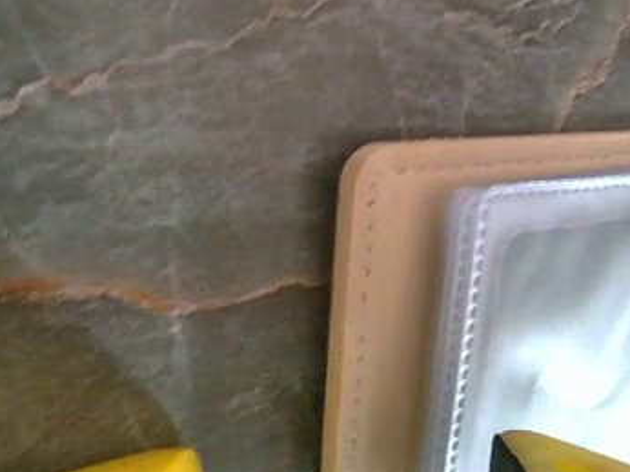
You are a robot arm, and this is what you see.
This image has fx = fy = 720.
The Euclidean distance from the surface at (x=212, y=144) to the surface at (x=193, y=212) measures 0.8 cm.
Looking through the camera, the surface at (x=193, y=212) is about 8.2 cm away.
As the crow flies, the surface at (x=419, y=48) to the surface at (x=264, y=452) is 5.7 cm.
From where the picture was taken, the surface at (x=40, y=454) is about 8.2 cm away.
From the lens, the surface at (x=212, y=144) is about 8.1 cm away.
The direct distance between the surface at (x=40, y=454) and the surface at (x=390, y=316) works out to 4.5 cm.
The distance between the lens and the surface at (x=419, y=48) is 9.0 cm.
